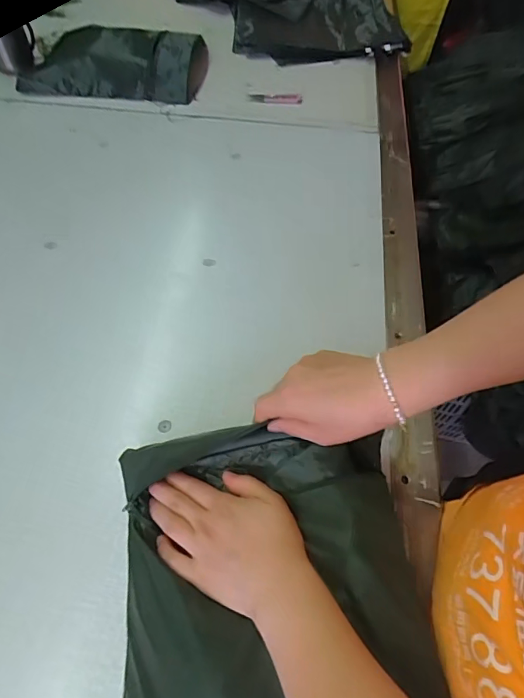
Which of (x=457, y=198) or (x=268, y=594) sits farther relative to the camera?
(x=457, y=198)

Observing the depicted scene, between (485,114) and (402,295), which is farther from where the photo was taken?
(485,114)

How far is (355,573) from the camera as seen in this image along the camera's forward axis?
1.109 ft

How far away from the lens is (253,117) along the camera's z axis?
32.77 inches

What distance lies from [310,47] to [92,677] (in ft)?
3.628

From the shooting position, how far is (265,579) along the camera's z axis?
1.030ft

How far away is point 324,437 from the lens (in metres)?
0.359

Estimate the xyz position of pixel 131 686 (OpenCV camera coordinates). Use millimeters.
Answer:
(-94, 245, 332)

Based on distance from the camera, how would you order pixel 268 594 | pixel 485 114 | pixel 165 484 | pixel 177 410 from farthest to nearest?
pixel 485 114 → pixel 177 410 → pixel 165 484 → pixel 268 594

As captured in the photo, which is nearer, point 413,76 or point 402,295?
point 402,295

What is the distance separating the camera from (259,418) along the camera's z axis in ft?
1.273

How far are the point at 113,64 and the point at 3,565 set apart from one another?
2.764 feet

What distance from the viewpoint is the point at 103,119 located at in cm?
80.5

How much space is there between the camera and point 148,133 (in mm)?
797

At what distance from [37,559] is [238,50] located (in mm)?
979

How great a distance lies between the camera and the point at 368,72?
0.915m

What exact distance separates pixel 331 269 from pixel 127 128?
1.545 ft

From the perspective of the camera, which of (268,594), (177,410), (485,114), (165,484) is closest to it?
(268,594)

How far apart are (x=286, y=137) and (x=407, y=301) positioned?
1.336ft

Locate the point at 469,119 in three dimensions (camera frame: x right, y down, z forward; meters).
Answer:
(0.564, -0.624, 1.247)

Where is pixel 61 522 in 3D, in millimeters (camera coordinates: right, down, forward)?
(-191, 166, 438)

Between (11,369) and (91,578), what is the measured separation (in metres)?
0.257

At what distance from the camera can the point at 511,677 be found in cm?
27.0
